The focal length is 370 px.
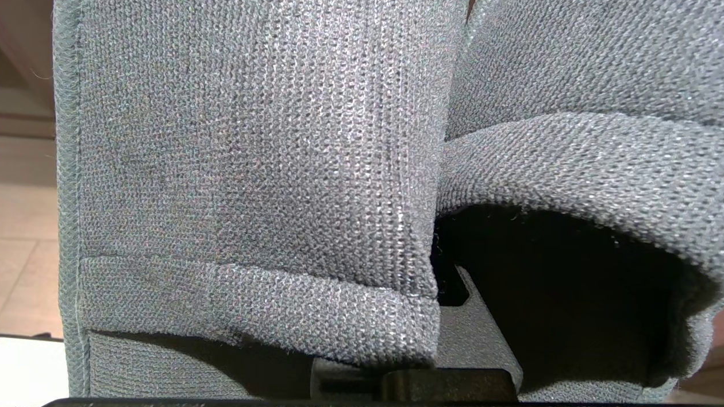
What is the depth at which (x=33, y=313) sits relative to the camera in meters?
0.647

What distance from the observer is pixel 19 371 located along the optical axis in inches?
15.29

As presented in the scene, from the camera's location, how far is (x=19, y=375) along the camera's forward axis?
1.267 feet

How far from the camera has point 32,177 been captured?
2.575ft

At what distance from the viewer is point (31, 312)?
64.8cm

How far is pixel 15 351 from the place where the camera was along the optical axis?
1.304 feet

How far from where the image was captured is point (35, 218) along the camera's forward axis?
738 millimetres

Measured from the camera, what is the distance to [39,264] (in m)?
0.692
